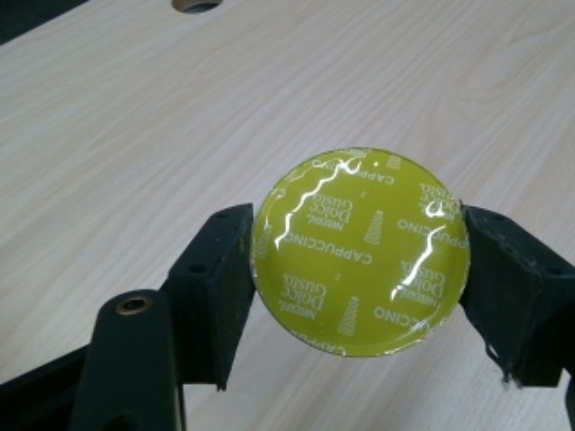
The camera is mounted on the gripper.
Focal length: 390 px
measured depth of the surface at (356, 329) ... 8.1 centimetres
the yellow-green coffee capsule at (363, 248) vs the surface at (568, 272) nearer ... the surface at (568, 272)
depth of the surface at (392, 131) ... 25.7 centimetres
